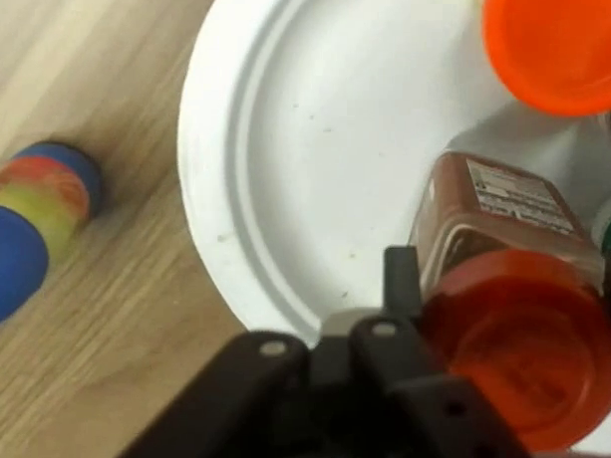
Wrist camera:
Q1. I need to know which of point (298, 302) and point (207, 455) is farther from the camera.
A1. Point (298, 302)

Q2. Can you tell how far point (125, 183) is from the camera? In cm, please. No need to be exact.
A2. Approx. 27cm

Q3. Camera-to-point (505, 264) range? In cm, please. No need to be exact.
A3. Approx. 15cm

